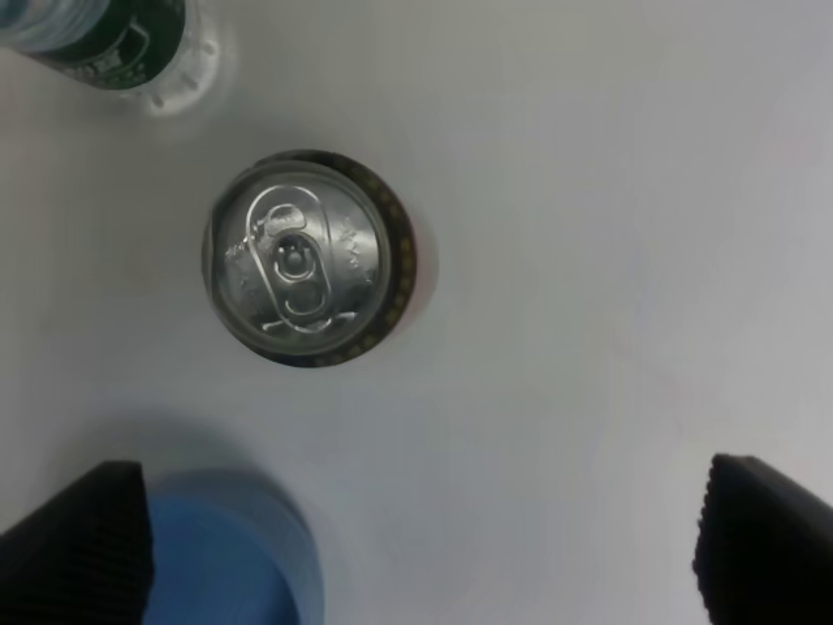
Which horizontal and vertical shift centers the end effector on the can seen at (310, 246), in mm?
left: 33 mm, then up: 8 mm
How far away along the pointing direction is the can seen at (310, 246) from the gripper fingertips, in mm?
~112 mm
